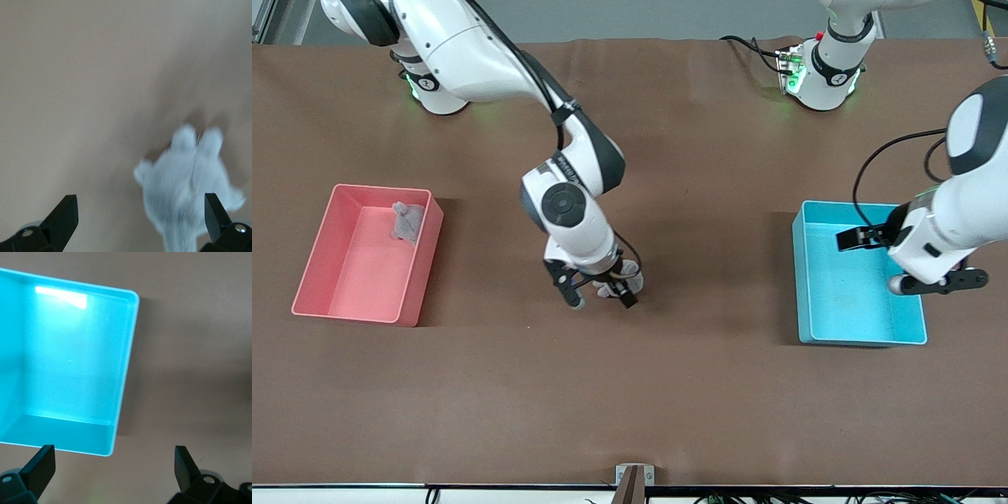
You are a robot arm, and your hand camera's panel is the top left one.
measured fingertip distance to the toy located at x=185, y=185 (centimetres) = 6.9
